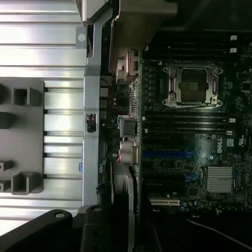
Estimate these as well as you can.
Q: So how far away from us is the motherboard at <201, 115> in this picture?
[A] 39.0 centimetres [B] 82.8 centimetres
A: [A]
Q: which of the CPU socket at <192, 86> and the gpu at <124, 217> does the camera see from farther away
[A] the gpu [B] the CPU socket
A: [B]
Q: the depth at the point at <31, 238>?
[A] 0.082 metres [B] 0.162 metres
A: [A]
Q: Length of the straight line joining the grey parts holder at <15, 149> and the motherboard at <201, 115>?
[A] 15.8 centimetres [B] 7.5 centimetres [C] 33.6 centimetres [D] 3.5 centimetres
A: [C]
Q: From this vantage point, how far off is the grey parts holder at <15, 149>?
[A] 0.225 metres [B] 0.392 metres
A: [B]
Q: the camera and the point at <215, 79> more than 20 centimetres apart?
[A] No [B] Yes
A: [B]
